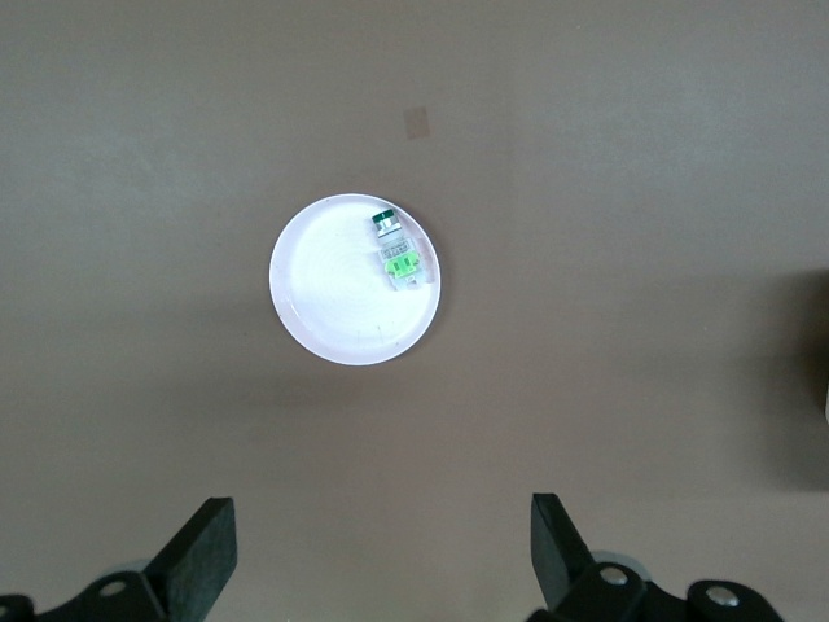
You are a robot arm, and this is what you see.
To center the plate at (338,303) on the tool axis, the gripper moves 3.1 in left and 1.6 in up.
Moving straight along its axis, the tool tip reaches the level of the plate after 15.7 in.
